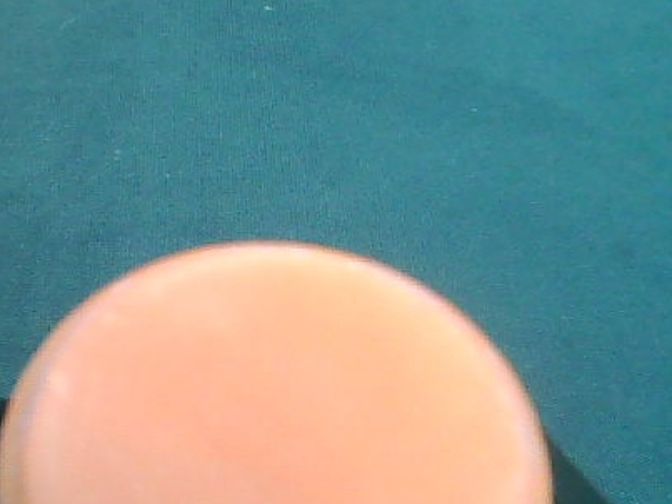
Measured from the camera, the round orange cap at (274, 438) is 8 centimetres away.
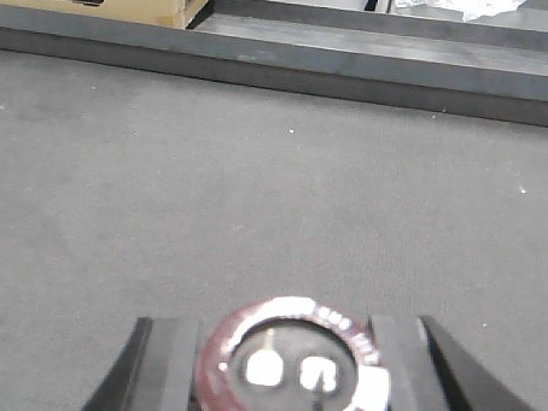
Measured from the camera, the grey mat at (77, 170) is 71 centimetres away.
